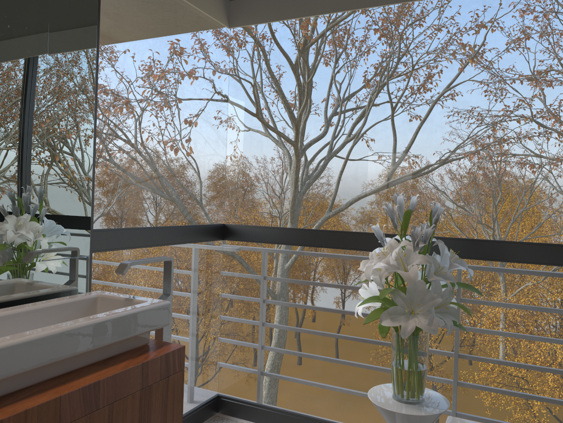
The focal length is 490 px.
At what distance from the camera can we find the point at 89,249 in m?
1.89

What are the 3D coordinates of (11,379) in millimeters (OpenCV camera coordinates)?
(-681, 437, 1232)

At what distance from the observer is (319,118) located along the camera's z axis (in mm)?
5008

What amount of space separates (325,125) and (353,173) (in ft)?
41.3

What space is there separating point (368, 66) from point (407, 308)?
136 inches

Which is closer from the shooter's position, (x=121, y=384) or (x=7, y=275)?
(x=121, y=384)

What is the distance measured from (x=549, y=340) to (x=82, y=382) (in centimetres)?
476

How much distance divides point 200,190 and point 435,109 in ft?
37.1

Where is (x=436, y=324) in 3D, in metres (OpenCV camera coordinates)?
(0.53, 0.40, 1.68)

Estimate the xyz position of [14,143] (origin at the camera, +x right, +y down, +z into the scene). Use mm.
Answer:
(-864, -204, 1578)

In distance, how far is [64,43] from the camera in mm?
1754

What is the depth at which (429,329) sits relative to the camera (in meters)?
1.68

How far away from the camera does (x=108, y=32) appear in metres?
7.34

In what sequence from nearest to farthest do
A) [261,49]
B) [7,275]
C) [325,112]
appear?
1. [7,275]
2. [261,49]
3. [325,112]

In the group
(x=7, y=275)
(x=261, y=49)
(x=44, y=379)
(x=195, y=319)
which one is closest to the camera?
(x=44, y=379)

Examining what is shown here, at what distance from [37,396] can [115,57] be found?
15.8 metres

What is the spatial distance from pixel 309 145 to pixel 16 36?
51.1 feet

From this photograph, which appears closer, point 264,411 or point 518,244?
point 518,244

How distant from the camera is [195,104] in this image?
5.15 m

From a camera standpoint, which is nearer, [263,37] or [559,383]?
[263,37]

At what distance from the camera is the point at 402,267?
1.81 m

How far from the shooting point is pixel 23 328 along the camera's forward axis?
1520 mm

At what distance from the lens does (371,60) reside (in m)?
4.78
